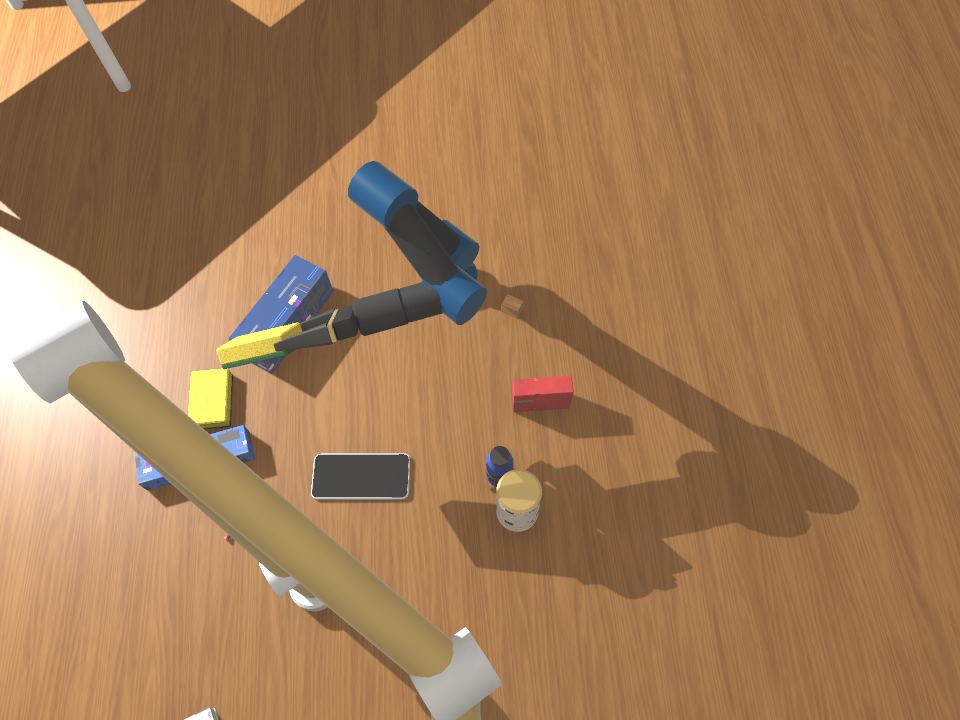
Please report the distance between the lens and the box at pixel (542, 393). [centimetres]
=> 125 centimeters
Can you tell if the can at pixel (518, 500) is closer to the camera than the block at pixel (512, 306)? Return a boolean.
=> true
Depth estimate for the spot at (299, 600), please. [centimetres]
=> 115 centimeters
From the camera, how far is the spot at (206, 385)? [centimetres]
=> 131 centimeters
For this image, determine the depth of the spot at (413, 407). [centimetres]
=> 132 centimeters
